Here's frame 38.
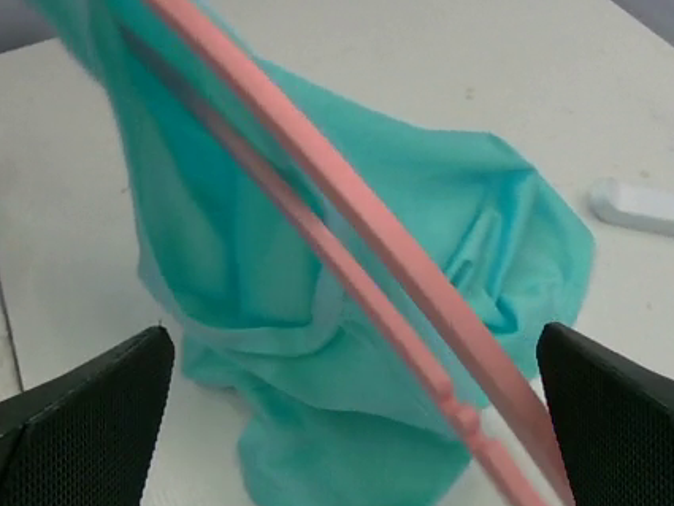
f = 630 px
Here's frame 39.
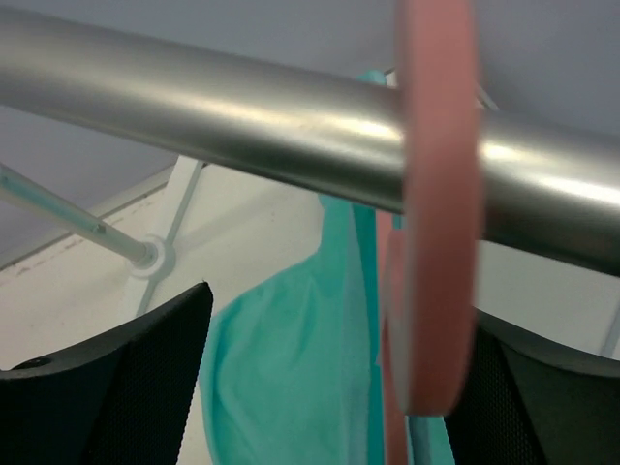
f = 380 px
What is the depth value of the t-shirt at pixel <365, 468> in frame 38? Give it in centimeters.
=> That's 41 centimeters.
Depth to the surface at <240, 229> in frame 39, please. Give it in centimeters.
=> It's roughly 52 centimeters from the lens.
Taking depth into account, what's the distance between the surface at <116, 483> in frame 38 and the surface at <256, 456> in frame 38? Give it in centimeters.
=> Roughly 30 centimeters.
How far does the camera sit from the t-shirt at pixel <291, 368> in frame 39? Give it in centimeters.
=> I'd estimate 45 centimeters.
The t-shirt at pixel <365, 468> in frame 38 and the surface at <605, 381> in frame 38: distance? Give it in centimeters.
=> Just about 32 centimeters.
